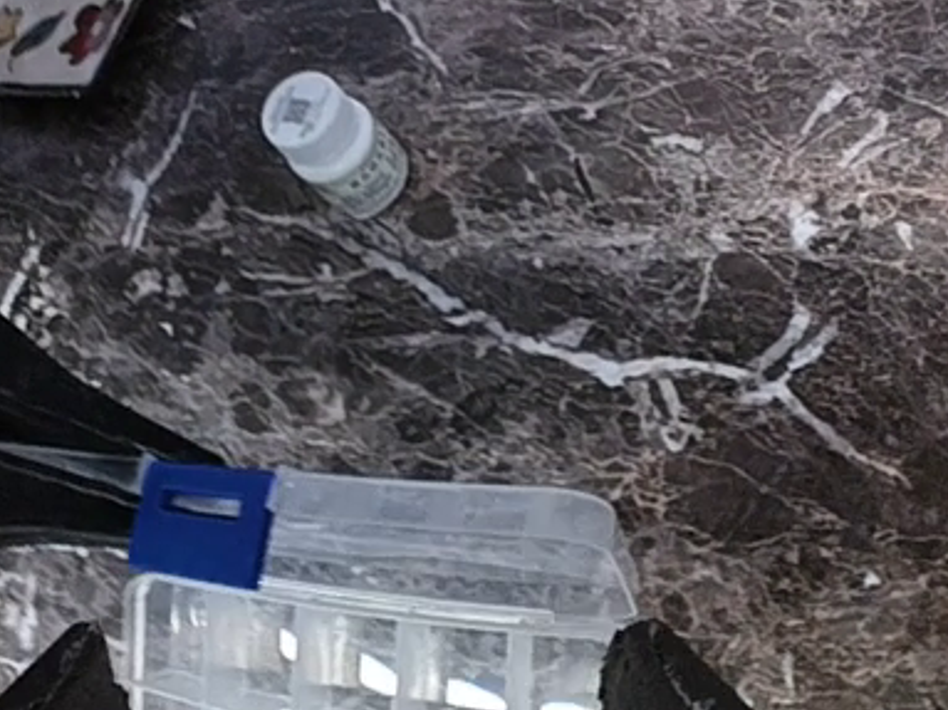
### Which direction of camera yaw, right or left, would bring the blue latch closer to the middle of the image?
left

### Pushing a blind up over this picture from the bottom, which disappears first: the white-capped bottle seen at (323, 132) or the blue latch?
the blue latch

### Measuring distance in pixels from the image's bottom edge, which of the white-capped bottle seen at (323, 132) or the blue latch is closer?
the blue latch

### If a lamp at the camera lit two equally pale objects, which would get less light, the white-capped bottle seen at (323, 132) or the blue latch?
the white-capped bottle

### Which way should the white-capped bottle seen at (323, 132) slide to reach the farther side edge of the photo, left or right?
right

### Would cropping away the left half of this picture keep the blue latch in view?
no

